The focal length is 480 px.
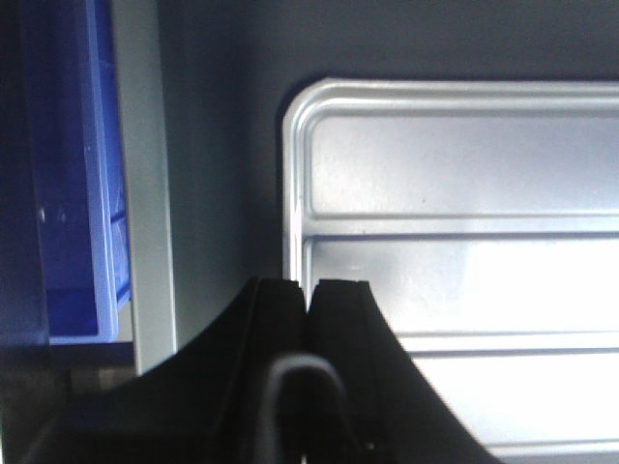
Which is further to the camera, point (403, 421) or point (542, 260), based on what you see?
point (542, 260)

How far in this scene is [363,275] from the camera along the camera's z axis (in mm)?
162

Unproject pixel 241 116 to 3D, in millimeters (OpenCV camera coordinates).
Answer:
(-18, -30, 154)

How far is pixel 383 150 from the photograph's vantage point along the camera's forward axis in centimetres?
15.5

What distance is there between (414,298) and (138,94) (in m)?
0.109

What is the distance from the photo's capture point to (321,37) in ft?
0.492

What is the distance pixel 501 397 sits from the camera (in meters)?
0.168

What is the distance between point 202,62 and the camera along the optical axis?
15.1cm

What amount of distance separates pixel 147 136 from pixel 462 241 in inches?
4.18

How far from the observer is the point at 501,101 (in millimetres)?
153

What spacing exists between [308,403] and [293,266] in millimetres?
84

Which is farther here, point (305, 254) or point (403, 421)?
point (305, 254)

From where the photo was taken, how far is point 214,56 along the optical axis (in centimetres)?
15.0

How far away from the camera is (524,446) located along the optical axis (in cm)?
17.2

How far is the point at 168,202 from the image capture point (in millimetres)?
151

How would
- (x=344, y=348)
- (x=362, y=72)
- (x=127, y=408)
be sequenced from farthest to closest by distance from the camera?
(x=362, y=72) > (x=344, y=348) > (x=127, y=408)

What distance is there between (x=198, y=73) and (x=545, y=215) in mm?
122

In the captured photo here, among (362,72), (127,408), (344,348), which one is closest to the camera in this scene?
(127,408)

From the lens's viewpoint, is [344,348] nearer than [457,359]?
Yes

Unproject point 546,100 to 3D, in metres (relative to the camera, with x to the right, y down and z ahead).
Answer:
(0.079, -0.035, 0.153)

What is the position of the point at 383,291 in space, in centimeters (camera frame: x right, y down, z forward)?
(2.9, 2.8, 16.3)

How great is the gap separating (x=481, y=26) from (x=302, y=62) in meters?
0.057

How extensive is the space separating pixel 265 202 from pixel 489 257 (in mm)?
78
